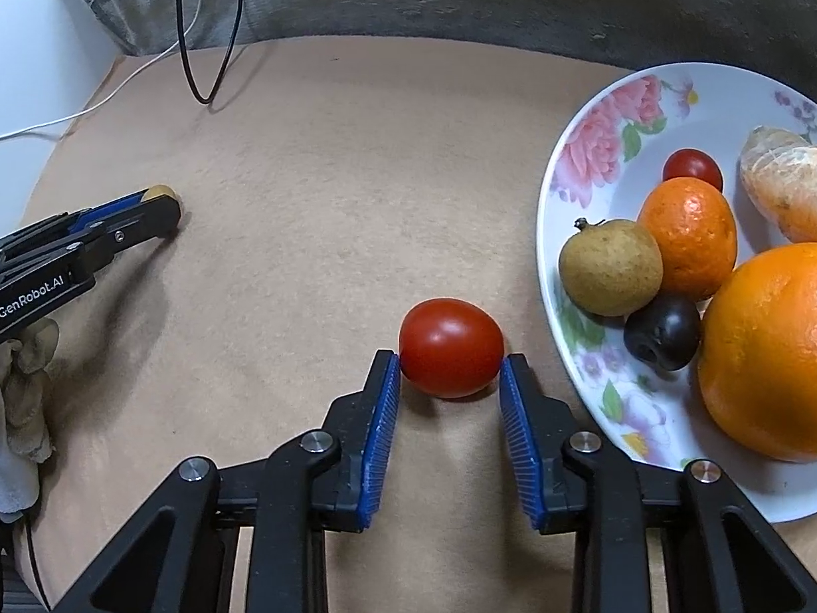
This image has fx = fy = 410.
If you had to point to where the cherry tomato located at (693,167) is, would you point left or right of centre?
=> right
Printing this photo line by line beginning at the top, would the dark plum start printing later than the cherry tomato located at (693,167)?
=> yes
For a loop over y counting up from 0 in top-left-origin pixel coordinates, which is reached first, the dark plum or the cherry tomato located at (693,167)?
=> the cherry tomato
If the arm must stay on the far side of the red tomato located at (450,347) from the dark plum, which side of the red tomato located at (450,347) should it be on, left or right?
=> left
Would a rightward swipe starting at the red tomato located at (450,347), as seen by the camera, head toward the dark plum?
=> yes
